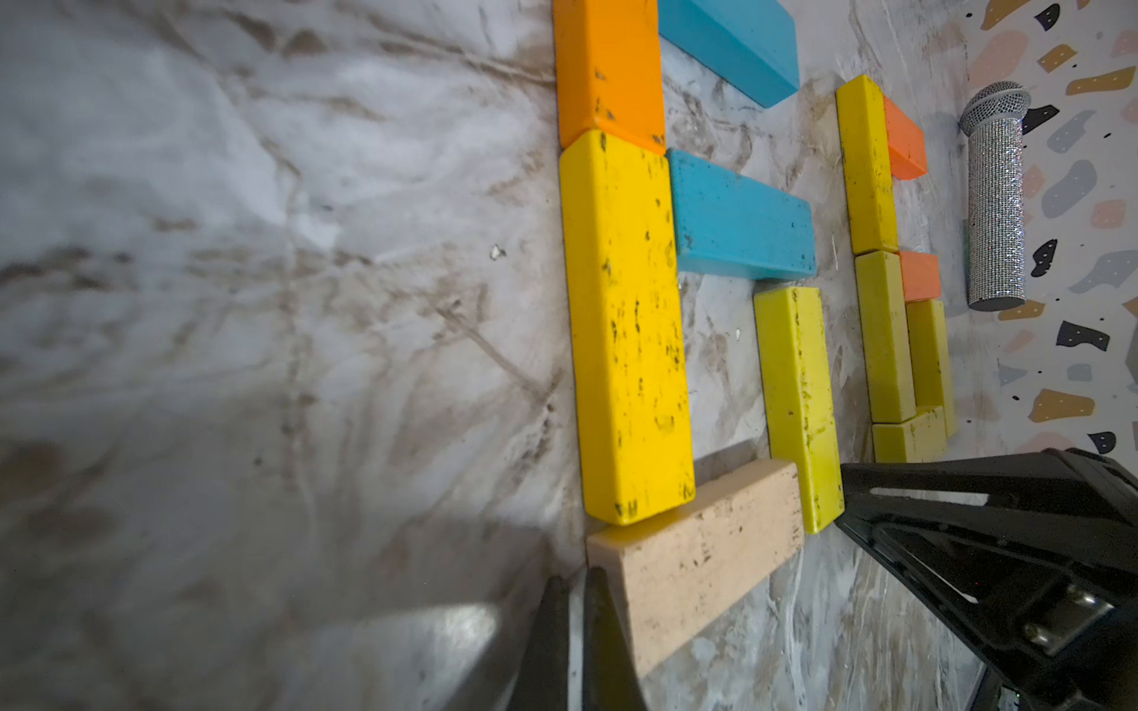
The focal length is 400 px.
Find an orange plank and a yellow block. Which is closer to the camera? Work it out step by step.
Orange plank: pixel (907, 137), depth ≈ 26.4 cm
Yellow block: pixel (634, 420), depth ≈ 9.8 cm
Compare the depths: 9.8 < 26.4
Answer: yellow block
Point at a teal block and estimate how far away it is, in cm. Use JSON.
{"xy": [744, 228], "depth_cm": 13.5}
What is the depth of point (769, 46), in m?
0.154
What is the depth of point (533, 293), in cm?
10.0
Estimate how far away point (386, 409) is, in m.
0.079
